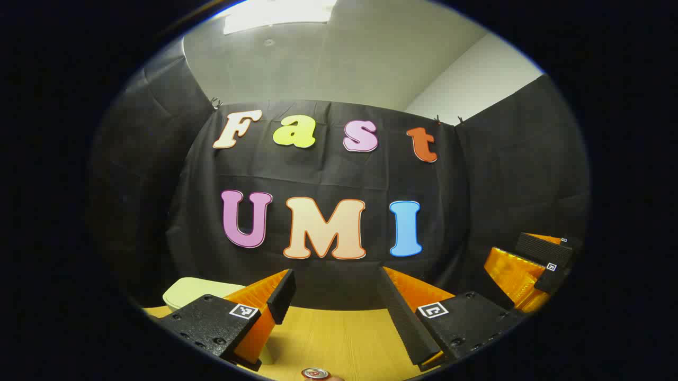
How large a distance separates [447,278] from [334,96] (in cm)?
258.7

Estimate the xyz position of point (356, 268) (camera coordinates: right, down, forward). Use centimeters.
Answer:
(7.5, 36.4, 65.6)

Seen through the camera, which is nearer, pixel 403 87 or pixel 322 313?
pixel 322 313

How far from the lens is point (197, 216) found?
0.665 metres

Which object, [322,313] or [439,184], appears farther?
[439,184]

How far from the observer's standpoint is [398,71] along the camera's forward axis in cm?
144.2

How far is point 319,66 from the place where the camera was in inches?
58.40

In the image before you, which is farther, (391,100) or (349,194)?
(391,100)

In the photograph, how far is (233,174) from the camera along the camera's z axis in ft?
2.366

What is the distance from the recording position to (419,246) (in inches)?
26.27

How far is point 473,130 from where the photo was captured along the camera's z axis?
2.410 feet

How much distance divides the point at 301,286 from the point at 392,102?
2.645 m

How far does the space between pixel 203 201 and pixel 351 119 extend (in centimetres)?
95.7

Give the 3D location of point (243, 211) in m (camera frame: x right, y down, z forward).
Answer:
(-0.435, 0.099, 0.688)

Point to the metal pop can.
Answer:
(316, 374)

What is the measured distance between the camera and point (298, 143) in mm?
806

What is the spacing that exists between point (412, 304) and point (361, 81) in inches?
94.54

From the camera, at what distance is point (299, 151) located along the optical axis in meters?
0.792

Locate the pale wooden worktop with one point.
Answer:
(339, 338)
